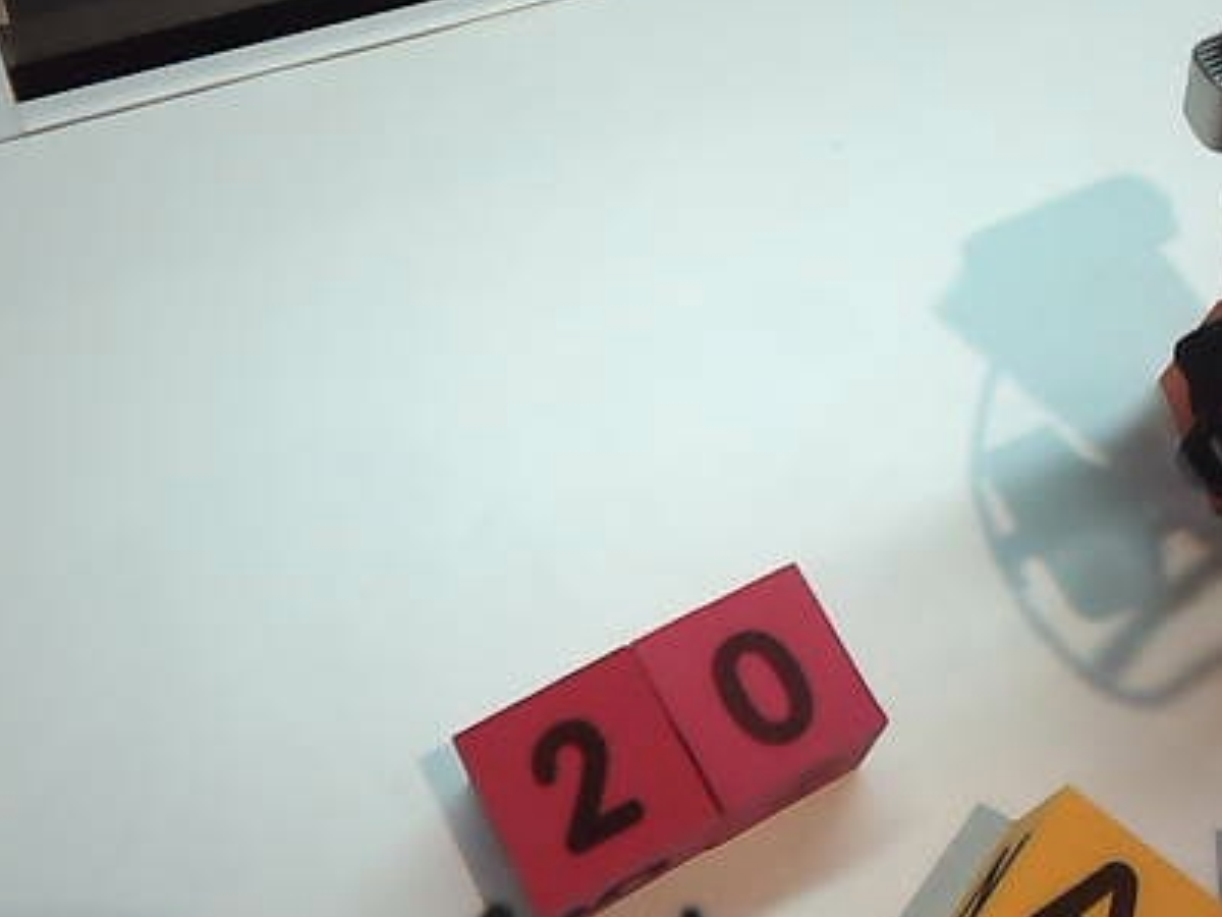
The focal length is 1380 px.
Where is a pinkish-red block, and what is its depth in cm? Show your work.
Position in the image: (759, 686)
Edge pixels: (682, 738), (848, 655)
Size in pixels = √((848 - 682)² + (738 - 655)²) = 186 px
Physical size ≈ 4.9 cm
Depth = focal length × physical size / size in pixels = 1380 × 4.9 / 186 = 36.4 cm
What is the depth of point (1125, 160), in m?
0.516
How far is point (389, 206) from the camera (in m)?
0.480
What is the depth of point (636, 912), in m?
0.381
